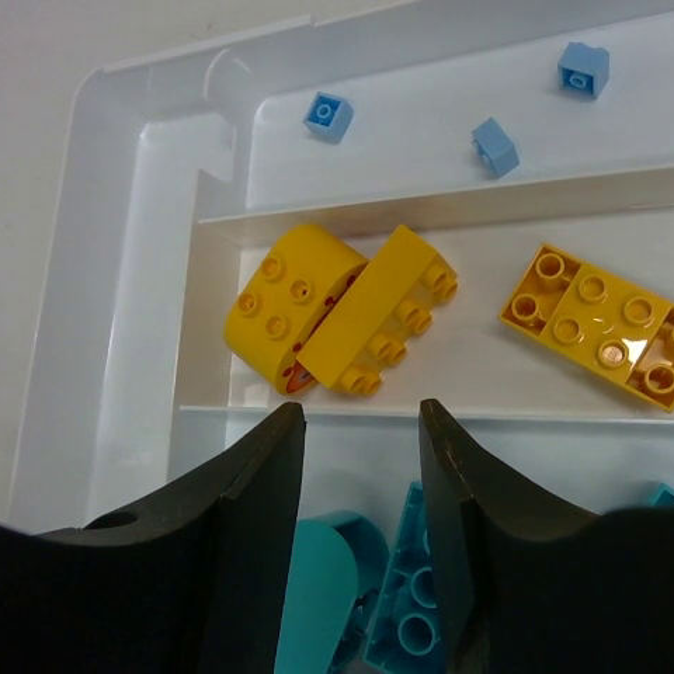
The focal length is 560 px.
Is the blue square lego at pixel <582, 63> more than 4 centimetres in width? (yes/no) No.
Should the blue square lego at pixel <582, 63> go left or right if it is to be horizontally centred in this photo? Left.
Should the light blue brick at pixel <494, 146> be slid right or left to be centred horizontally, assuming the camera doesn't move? Left.
